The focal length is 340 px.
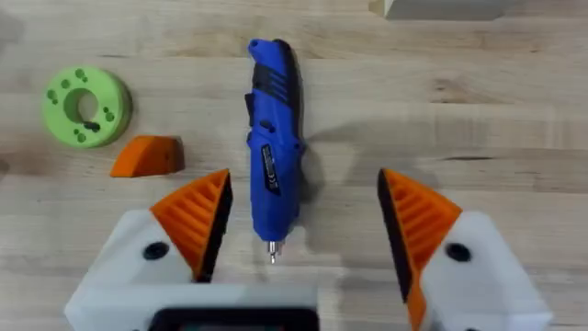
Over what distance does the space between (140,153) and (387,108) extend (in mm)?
250

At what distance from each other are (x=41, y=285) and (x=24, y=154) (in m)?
0.15

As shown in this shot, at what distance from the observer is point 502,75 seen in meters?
0.36

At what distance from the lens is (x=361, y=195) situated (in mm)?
363

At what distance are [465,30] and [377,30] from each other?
3.66 inches

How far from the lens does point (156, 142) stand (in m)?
0.33

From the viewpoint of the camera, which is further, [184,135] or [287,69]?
[184,135]

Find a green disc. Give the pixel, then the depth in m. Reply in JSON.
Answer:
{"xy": [87, 104], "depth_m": 0.376}

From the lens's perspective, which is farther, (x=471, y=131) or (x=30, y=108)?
(x=30, y=108)

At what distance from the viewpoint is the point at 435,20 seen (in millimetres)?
359

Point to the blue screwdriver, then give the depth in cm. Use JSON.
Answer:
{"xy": [274, 138], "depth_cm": 32.7}

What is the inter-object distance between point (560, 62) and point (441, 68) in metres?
0.12

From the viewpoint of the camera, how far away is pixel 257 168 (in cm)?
32.8

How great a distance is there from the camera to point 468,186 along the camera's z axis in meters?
0.36

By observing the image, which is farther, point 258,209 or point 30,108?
point 30,108

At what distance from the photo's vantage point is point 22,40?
1.252 feet

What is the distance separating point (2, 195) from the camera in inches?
15.10

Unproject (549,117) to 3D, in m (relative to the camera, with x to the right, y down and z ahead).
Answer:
(0.265, -0.045, 0.353)

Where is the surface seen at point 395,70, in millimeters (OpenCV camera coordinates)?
(105, -97, 361)
